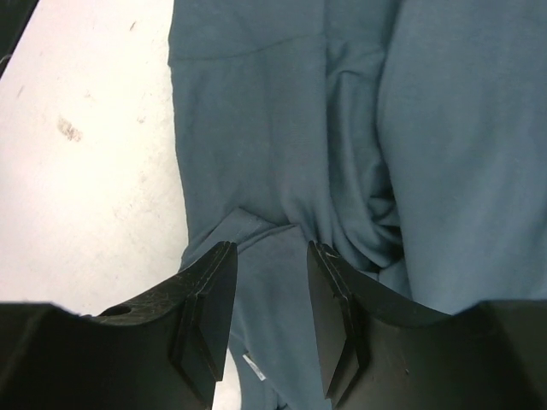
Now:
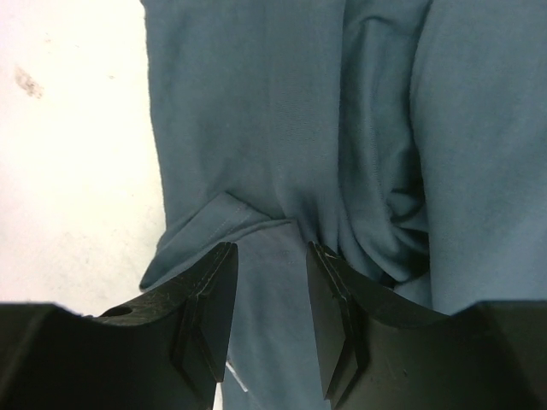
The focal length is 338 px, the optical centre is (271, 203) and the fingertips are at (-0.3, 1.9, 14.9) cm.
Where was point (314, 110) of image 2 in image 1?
[308, 137]
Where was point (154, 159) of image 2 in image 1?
[178, 185]
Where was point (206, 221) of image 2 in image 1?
[224, 232]
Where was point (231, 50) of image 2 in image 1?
[239, 97]
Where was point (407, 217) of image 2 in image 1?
[383, 216]
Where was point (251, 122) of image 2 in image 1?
[258, 151]
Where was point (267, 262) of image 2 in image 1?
[276, 262]
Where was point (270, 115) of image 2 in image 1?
[273, 145]
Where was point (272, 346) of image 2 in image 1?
[284, 335]
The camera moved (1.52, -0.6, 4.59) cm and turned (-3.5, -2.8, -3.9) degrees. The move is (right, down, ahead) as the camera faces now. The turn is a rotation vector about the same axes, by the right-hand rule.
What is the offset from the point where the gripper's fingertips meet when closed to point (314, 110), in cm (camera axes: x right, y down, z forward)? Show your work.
Match in image 1: (308, 137)
Lens distortion: small
Corrected for the turn = (308, 137) rotated by (3.5, 2.8, 3.9) degrees = (331, 118)
Parallax in x = 331 − 314 = 17 px
Pixels from centre = 331 − 271 = 60 px
Depth = (focal length × move right − pixels from centre × move ahead) ÷ parallax = (338 × 1.52 − 60 × 4.59) ÷ 17 = (513.76 − 275.4) ÷ 17 = 238.36 ÷ 17 = 14.0 cm
Right of the camera = (x − centre x) × depth ÷ focal length = (314 − 271) × 14.0 ÷ 338 = 1.8 cm
Down from the camera = (y − centre y) × depth ÷ focal length = (110 − 203) × 14.0 ÷ 338 = -3.9 cm
Offset = (right, down, depth) − fingertips = (1.8, -3.9, 14.0) − (-0.3, 1.9, 14.9) = (2.1, -5.8, -0.9) cm
Is that point where the fingertips would close? no
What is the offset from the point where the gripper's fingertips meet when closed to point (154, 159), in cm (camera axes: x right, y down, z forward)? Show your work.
Match in image 1: (178, 185)
Lens distortion: small
Corrected for the turn = (178, 185) rotated by (3.5, 2.8, 3.9) degrees = (197, 159)
Parallax in x = 197 − 154 = 43 px
Pixels from centre = 197 − 271 = -74 px
Depth = (focal length × move right − pixels from centre × move ahead) ÷ parallax = (338 × 1.52 − (-74) × 4.59) ÷ 43 = (513.76 − (-339.66)) ÷ 43 = 853.42 ÷ 43 = 19.8 cm
Right of the camera = (x − centre x) × depth ÷ focal length = (154 − 271) × 19.8 ÷ 338 = -6.9 cm
Down from the camera = (y − centre y) × depth ÷ focal length = (159 − 203) × 19.8 ÷ 338 = -2.6 cm
Offset = (right, down, depth) − fingertips = (-6.9, -2.6, 19.8) − (-0.3, 1.9, 14.9) = (-6.6, -4.5, 4.9) cm
Is that point where the fingertips would close? no
